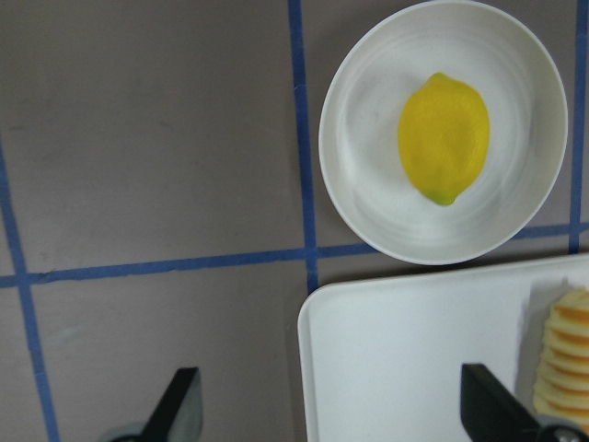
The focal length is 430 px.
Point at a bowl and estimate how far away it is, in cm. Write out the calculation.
Position in the image: (471, 41)
Edges: (319, 132), (566, 132)
Size in pixels = 566 − 319 = 247 px
Physical size ≈ 19.6 cm
Distance from the camera = focal length × physical size ÷ size in pixels = 430 × 19.6 ÷ 247 = 34.1 cm
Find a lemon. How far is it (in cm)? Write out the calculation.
Position in the image: (443, 135)
Edges: (408, 101), (480, 173)
Size in pixels = √((480 − 408)² + (173 − 101)²) = 102 px
Physical size ≈ 7.3 cm
Distance from the camera = focal length × physical size ÷ size in pixels = 430 × 7.3 ÷ 102 = 30.8 cm
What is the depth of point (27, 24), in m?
0.315
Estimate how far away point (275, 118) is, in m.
0.343
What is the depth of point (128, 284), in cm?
36.0
